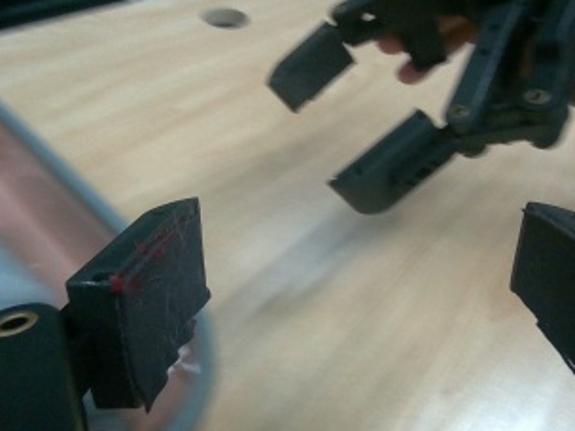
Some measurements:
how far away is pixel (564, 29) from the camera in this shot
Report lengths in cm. 11.9 cm
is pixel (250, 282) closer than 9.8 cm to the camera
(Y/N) N
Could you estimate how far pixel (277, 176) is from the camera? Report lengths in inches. 12.0 in
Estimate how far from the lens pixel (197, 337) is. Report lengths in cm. 22.1 cm
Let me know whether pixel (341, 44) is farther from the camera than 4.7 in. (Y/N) Y
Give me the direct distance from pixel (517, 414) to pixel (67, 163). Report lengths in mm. 319 mm
